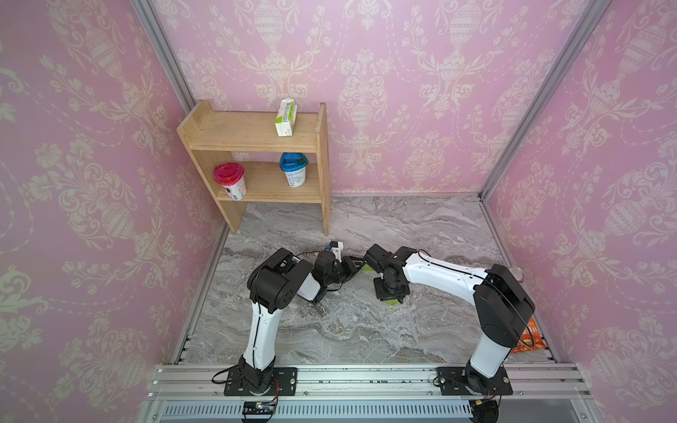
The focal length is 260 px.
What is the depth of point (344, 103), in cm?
92.1
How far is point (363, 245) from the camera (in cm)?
105.2
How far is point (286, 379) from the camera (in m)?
0.76
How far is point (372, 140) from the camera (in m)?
1.03
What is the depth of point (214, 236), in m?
1.12
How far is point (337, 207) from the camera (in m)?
1.19
